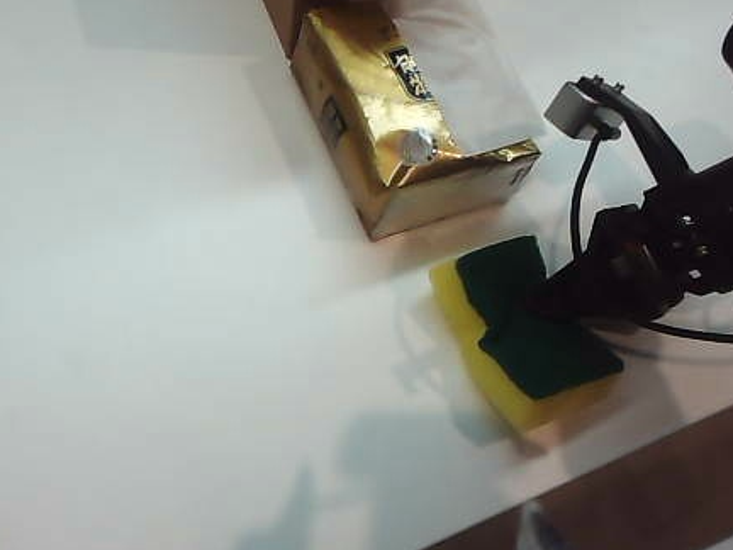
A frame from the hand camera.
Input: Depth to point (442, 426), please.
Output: Close to 42.8 cm.
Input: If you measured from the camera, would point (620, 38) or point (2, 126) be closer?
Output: Point (2, 126), it seems.
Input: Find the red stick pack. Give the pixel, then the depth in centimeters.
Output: This photo doesn't show any red stick pack.
